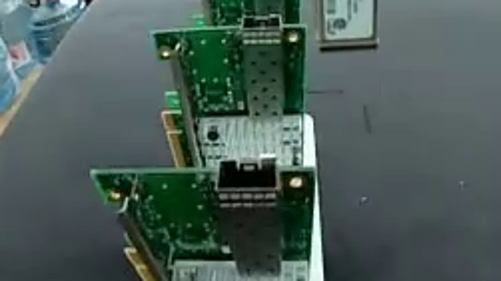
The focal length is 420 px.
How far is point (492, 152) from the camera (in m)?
0.328
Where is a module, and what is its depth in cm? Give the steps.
Location: (236, 74)
Edges: (175, 92), (305, 90)
Size in the image = √((305 - 175)² + (92 - 90)²) = 130 px
Physical size ≈ 5.7 cm
Depth = focal length · physical size / size in the image = 420 · 5.7 / 130 = 18.4 cm
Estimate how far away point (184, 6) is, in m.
0.493
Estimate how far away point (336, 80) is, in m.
0.388
